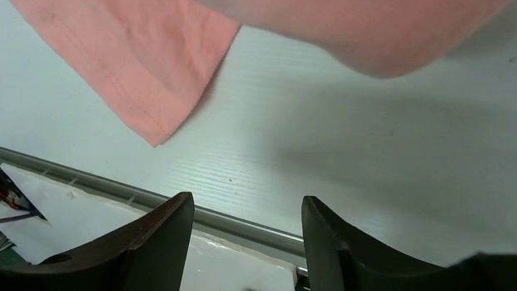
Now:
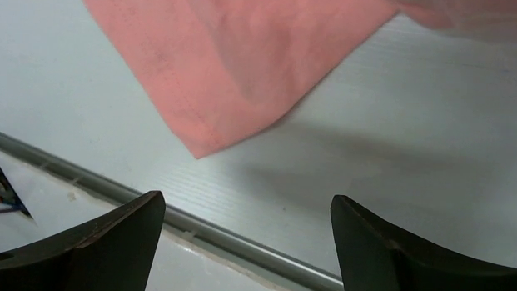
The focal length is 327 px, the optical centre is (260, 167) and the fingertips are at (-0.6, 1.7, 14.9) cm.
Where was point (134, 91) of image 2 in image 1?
[93, 97]
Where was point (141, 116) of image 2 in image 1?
[103, 117]
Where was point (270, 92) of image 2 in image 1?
[182, 83]
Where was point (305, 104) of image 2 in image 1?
[215, 87]
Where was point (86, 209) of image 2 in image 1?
[84, 205]
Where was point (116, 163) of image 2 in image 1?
[97, 160]
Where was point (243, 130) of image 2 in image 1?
[176, 117]
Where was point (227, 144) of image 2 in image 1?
[170, 131]
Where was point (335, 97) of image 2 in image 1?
[232, 78]
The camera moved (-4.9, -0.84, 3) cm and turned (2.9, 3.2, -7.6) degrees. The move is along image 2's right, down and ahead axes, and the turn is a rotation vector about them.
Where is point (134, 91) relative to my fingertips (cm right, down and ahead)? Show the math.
In image 1: (93, 97)
Lens distortion: small
Without the rotation = (93, 97) rotated by (-2.9, -3.2, 7.6) degrees = (81, 89)
Parallax in x = 81 - 134 = -53 px
Pixels from centre = 81 - 260 = -179 px
Depth = (focal length * move right - pixels from centre * move ahead) / parallax = (327 * (-4.9) - (-179) * 3) / (-53) = (-1602.3 - (-537)) / (-53) = -1065.3 / (-53) = 20.1 cm
Right of the camera = (x - centre x) * depth / focal length = (134 - 260) * 20.1 / 327 = -7.7 cm
Down from the camera = (y - centre y) * depth / focal length = (91 - 167) * 20.1 / 327 = -4.7 cm
From the fingertips = (right, down, depth) - fingertips = (-7.7, -4.7, 20.1) - (-0.6, 1.7, 14.9) = (-7.1, -6.4, 5.2) cm
Would closing now pinch that exact spot? no
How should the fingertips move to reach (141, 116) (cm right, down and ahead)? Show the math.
In image 1: (103, 117)
Lens distortion: small
Without the rotation = (103, 117) rotated by (-2.9, -3.2, 7.6) degrees = (88, 111)
Parallax in x = 88 - 141 = -53 px
Pixels from centre = 88 - 260 = -172 px
Depth = (focal length * move right - pixels from centre * move ahead) / parallax = (327 * (-4.9) - (-172) * 3) / (-53) = (-1602.3 - (-516)) / (-53) = -1086.3 / (-53) = 20.5 cm
Right of the camera = (x - centre x) * depth / focal length = (141 - 260) * 20.5 / 327 = -7.5 cm
Down from the camera = (y - centre y) * depth / focal length = (116 - 167) * 20.5 / 327 = -3.2 cm
From the fingertips = (right, down, depth) - fingertips = (-7.5, -3.2, 20.5) - (-0.6, 1.7, 14.9) = (-6.9, -4.9, 5.6) cm
Would closing now pinch that exact spot? no
